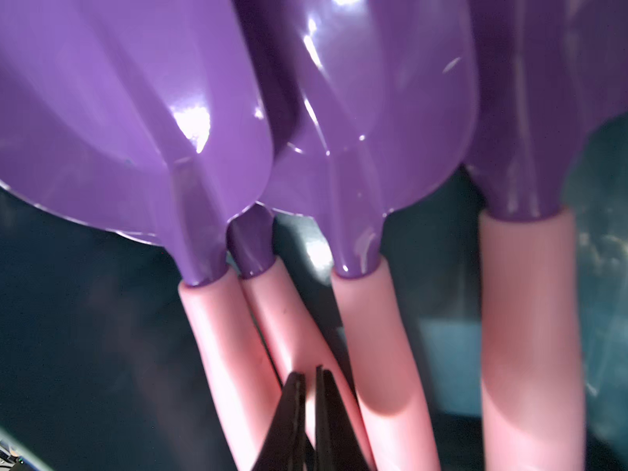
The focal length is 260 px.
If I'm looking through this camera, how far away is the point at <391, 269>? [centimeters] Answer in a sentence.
From the viewpoint of this photo, the point at <391, 269> is 8.7 cm away.
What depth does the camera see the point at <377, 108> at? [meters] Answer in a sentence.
Measured from the camera, the point at <377, 108> is 0.058 m away.
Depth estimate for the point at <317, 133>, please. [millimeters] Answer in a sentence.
From the viewpoint of this photo, the point at <317, 133> is 63 mm away.
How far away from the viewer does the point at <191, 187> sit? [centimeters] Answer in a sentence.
Seen from the camera, the point at <191, 187> lies at a depth of 7.0 cm.
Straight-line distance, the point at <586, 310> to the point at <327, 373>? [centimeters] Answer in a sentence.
Measured in 3D, the distance from the point at <586, 310> to the point at <327, 373> is 7.5 cm.
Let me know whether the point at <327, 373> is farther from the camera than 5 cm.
Yes
